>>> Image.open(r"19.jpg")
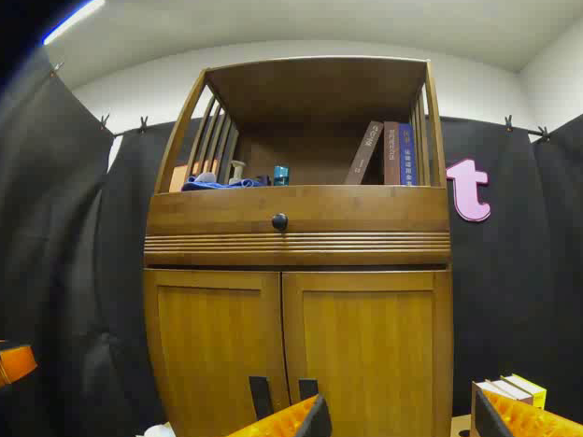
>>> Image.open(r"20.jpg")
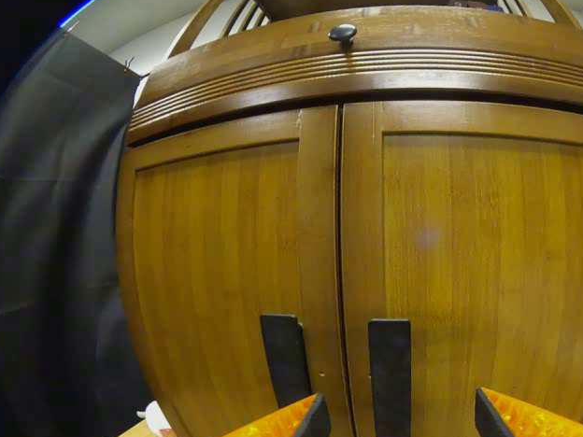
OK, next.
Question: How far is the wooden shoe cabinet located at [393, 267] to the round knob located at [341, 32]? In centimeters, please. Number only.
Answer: 25.5

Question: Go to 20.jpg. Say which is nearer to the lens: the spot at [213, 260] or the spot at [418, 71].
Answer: spot at [418, 71]

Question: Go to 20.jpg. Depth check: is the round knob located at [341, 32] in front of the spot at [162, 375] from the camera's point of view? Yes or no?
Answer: yes

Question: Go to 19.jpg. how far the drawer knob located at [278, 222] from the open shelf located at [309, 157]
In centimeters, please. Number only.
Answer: 58.7

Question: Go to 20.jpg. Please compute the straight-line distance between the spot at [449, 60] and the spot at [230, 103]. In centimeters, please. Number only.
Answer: 20.9

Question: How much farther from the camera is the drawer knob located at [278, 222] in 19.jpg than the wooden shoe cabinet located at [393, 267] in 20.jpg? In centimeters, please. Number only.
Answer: 27.5

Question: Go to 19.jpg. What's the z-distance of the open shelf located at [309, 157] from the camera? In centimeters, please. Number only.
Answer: 102.0

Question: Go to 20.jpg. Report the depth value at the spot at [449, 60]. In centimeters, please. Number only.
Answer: 21.0

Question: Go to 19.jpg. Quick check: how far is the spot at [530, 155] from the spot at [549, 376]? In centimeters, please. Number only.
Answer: 119.4

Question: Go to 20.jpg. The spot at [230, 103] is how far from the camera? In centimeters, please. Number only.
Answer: 27.9

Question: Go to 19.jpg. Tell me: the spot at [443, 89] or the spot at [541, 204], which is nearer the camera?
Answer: spot at [541, 204]

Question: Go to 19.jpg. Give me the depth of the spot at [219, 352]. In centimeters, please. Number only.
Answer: 46.5

